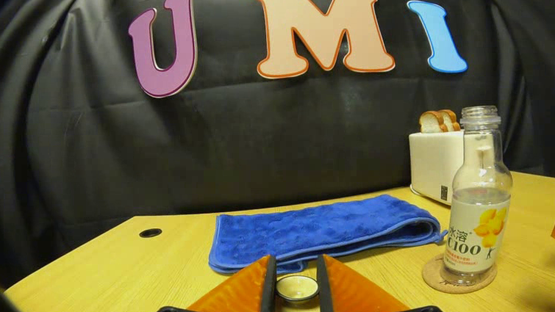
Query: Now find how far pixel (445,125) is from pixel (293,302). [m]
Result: ~0.474 meters.
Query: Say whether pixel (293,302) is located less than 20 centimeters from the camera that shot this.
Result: Yes.
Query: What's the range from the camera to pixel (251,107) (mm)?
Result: ~554 millimeters.
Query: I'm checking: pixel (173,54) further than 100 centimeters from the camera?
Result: No.
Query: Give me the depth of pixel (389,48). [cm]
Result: ~53.0 centimeters.
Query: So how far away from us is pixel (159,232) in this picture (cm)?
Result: ~46.3 centimeters.
